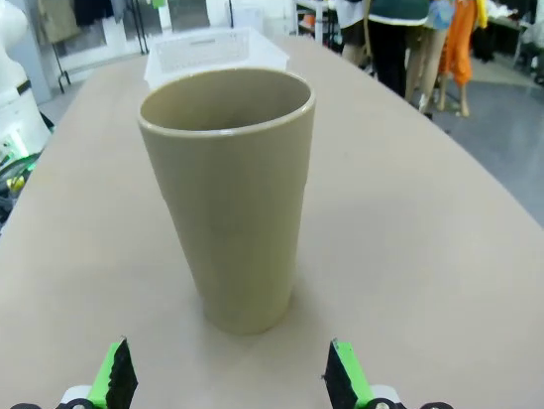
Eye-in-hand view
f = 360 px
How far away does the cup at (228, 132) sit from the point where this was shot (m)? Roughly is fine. Its depth is about 0.13 m.
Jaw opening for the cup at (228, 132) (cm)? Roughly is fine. Around 7 cm, I'd say.
